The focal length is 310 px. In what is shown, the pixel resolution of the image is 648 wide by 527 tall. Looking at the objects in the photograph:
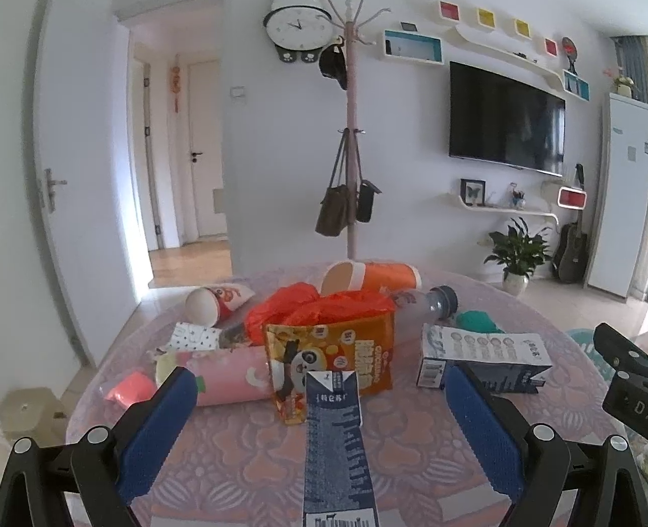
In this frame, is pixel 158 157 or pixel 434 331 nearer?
pixel 434 331

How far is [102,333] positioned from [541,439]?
191.1 centimetres

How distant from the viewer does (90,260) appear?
52.29 inches

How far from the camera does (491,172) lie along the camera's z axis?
184.2cm

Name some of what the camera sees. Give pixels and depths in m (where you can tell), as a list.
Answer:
- pink patterned cloth [241,474]: 0.183 m
- orange plastic bag [317,304]: 0.265 m
- pink tube [226,378]: 0.240 m
- clear bottle [428,302]
- yellow panda snack bag [332,357]: 0.252 m
- orange cup [372,277]: 0.343 m

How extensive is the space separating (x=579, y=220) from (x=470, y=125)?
139.8 centimetres

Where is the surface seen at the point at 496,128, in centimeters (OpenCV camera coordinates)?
(113.1, -90.4, 168.0)

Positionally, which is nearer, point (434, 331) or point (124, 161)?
point (434, 331)

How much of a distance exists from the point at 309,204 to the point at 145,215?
2031 mm

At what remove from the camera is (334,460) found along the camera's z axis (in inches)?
6.15

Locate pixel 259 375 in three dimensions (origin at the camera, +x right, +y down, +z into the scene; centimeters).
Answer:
(-5.4, 9.3, 24.5)

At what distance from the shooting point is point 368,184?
1.59m

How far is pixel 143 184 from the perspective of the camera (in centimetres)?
270.7

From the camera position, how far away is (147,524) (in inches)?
5.07

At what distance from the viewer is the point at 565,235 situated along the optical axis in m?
2.03

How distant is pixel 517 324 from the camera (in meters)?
0.35

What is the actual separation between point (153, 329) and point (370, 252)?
5.550ft

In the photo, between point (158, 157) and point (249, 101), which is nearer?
point (249, 101)
